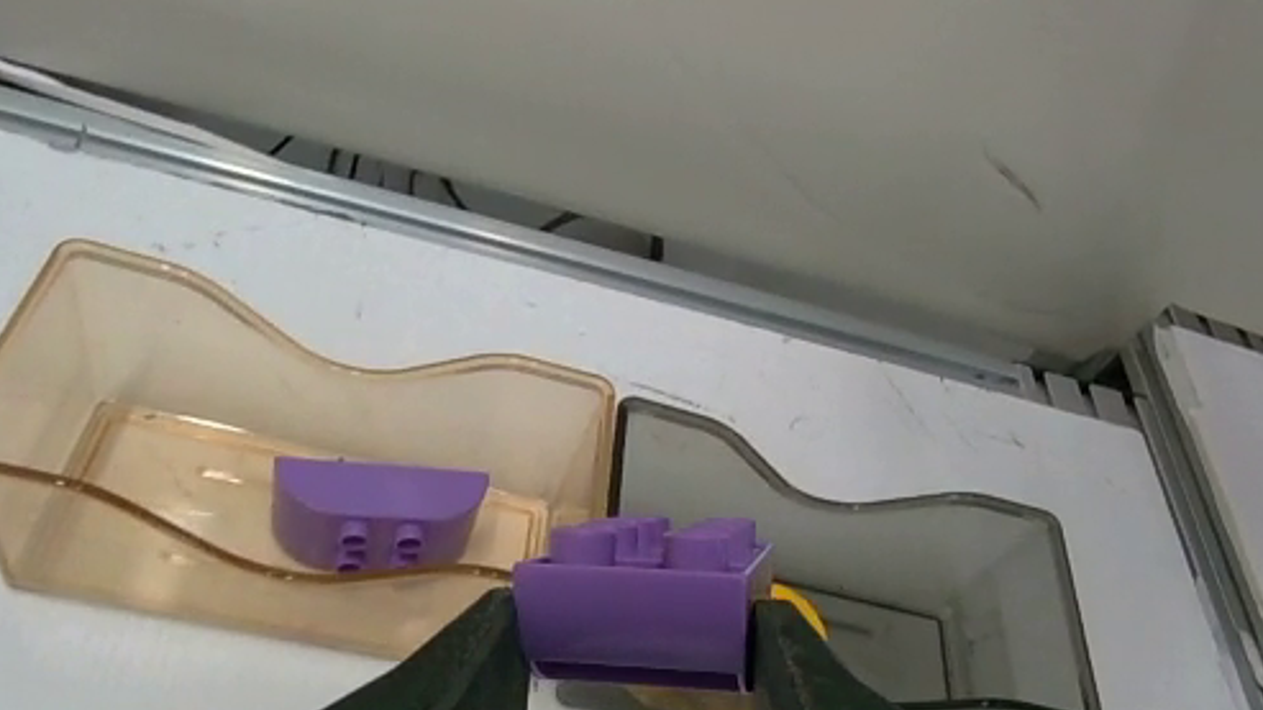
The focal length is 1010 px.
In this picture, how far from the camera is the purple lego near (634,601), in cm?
13
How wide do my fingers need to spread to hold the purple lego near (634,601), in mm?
32
